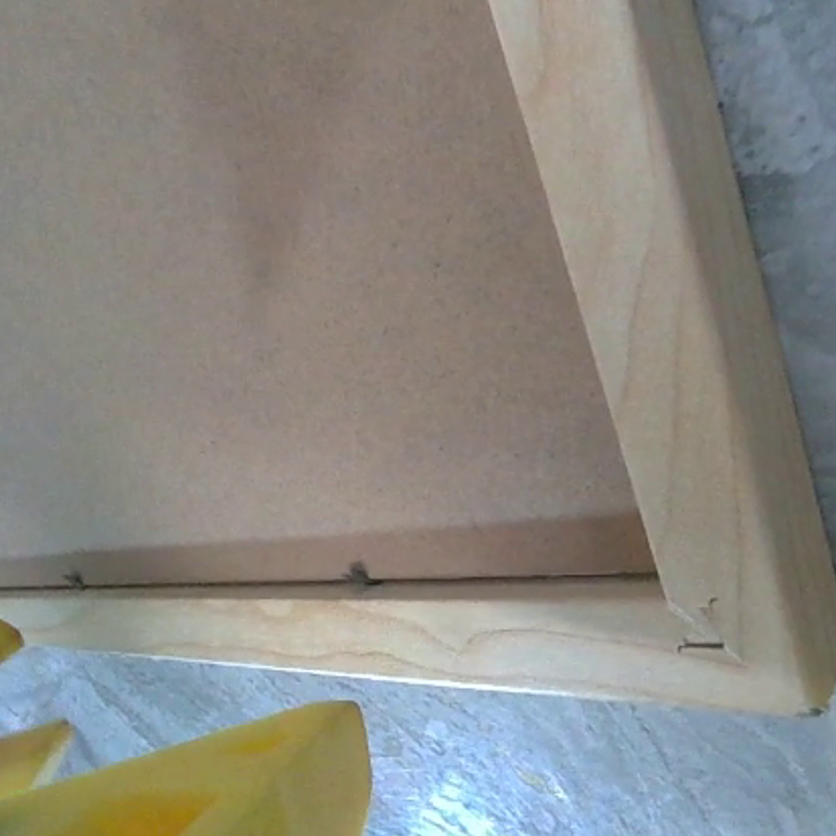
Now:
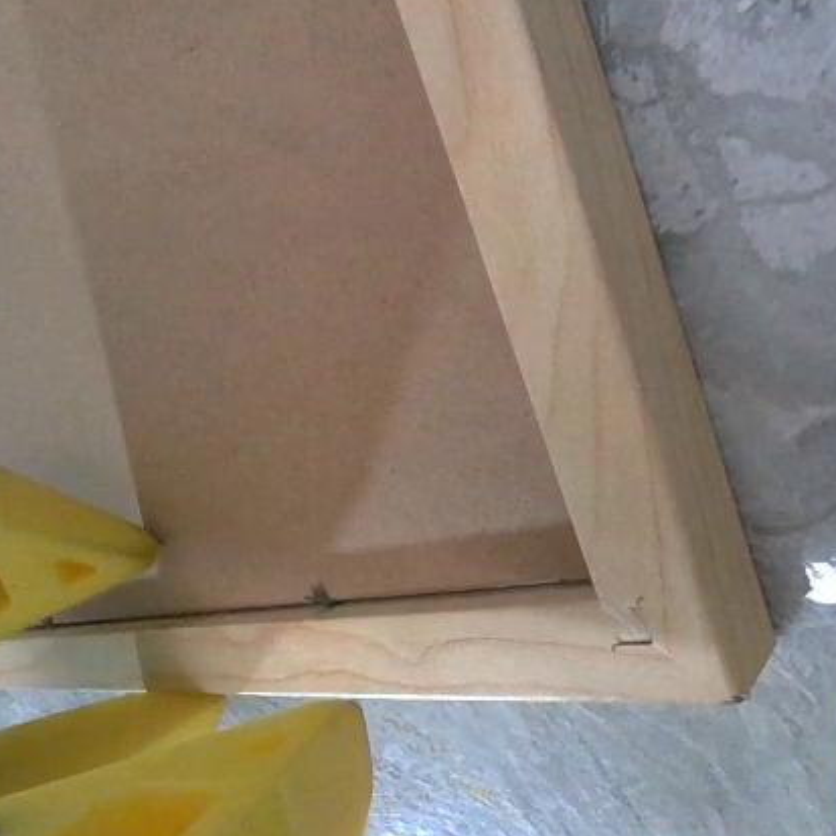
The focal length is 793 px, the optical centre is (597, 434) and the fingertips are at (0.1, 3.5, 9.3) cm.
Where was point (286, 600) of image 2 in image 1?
[321, 576]
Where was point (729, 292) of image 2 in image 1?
out of view
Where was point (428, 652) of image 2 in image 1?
[473, 641]
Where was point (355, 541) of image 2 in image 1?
[397, 519]
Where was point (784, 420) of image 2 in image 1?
out of view
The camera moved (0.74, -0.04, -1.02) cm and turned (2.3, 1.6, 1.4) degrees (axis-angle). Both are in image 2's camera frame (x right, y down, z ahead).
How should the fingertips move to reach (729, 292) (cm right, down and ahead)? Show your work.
Match in image 1: out of view, so can't triangulate
Estimated depth ≈ 9.4 cm
Right of the camera = (x − centre x) × depth / focal length = (729 − 597) × 9.4 / 793 = 1.6 cm
Down from the camera = (y − centre y) × depth / focal length = (292 − 434) × 9.4 / 793 = -1.7 cm
From the fingertips = (right, down, depth) − fingertips = (1.6, -1.7, 9.4) − (0.1, 3.5, 9.3) = (1.5, -5.2, 0.1) cm
If I closed now, would that point be between the fingertips? no
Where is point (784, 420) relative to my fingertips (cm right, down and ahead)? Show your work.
Match in image 1: out of view, so can't triangulate
Estimated depth ≈ 9.6 cm
Right of the camera = (x − centre x) × depth / focal length = (784 − 597) × 9.6 / 793 = 2.3 cm
Down from the camera = (y − centre y) × depth / focal length = (420 − 434) × 9.6 / 793 = -0.2 cm
From the fingertips = (right, down, depth) − fingertips = (2.3, -0.2, 9.6) − (0.1, 3.5, 9.3) = (2.2, -3.7, 0.3) cm
If I closed now, would that point be between the fingertips? no
